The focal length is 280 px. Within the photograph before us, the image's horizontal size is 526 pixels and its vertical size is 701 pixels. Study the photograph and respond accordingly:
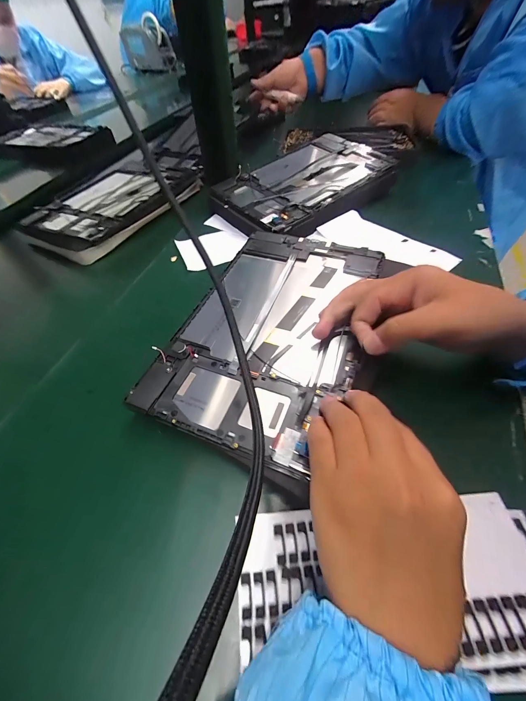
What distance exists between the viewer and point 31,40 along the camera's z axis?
976 millimetres

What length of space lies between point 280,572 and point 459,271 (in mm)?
338

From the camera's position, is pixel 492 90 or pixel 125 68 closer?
pixel 492 90

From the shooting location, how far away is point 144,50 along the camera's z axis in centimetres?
115.5

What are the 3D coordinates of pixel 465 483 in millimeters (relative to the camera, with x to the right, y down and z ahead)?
(131, 86, 180)

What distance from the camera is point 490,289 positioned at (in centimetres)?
17.9

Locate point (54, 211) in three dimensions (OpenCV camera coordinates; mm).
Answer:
(-305, -204, 410)

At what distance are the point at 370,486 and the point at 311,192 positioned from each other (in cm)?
36.8

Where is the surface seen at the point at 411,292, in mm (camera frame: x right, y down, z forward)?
(98, -38, 184)

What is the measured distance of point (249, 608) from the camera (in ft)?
0.480

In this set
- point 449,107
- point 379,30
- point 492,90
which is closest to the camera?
point 492,90

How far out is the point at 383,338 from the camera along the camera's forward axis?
18.1 centimetres

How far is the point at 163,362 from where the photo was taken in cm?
22.0

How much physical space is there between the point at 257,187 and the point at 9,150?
66.3 centimetres

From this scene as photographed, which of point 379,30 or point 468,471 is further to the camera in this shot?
point 379,30

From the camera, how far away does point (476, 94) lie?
1.426 feet

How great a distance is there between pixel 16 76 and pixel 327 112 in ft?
3.118

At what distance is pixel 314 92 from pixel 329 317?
626mm

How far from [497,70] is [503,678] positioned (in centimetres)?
66.1

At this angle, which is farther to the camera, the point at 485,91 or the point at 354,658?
the point at 485,91

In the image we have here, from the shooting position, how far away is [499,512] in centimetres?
16.7

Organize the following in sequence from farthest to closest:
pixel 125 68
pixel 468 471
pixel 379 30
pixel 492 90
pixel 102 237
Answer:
pixel 125 68 → pixel 379 30 → pixel 492 90 → pixel 102 237 → pixel 468 471

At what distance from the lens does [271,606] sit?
0.146 meters
